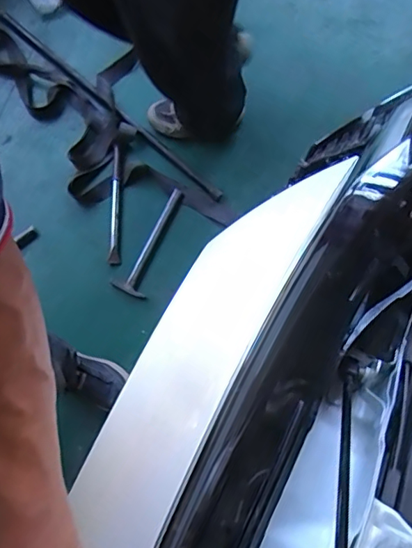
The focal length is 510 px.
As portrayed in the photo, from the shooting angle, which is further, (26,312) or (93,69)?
(93,69)

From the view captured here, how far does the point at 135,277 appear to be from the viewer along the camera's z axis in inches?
53.54

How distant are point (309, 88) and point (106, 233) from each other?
2.365 ft

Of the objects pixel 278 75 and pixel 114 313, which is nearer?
pixel 114 313

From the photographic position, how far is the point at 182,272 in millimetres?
1352

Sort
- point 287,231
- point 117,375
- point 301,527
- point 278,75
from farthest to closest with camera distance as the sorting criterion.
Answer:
point 278,75 > point 117,375 > point 287,231 > point 301,527

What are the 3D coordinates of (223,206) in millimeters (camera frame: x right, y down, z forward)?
(46, -188, 1413)

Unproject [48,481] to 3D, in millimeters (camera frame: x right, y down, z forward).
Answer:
(-112, 147, 363)

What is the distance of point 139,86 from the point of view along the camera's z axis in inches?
56.62

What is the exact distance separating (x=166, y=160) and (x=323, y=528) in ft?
3.828

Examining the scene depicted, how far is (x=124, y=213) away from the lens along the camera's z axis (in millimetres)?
1401

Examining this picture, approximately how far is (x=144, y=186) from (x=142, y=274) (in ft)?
0.820

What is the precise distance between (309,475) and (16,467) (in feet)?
0.831

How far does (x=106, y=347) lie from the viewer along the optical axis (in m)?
1.336

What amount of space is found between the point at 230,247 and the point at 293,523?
327mm

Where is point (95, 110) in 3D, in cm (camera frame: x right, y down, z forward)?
(-32.5, -48.3, 149.0)

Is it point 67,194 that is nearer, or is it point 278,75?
point 67,194

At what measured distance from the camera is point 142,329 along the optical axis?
1.335 m

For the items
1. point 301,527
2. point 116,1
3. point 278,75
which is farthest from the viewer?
point 278,75

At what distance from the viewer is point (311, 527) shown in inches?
17.61

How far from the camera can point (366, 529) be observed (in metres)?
0.415

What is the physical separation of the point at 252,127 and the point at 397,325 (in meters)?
1.092

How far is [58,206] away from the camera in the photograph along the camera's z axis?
4.654ft
